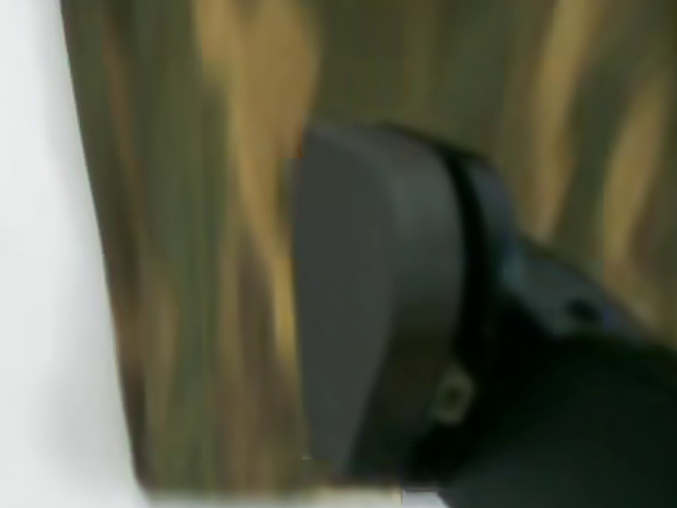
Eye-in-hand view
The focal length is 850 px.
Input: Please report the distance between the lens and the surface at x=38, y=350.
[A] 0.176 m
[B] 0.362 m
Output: A
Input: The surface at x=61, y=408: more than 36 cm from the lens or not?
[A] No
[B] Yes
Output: A
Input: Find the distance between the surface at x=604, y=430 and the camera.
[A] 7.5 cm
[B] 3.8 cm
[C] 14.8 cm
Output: A
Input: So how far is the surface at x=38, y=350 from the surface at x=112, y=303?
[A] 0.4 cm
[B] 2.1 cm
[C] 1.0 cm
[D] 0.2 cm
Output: B
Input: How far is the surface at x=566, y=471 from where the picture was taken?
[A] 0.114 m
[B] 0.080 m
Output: B
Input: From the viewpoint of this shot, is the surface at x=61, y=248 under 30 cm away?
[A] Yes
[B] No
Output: A
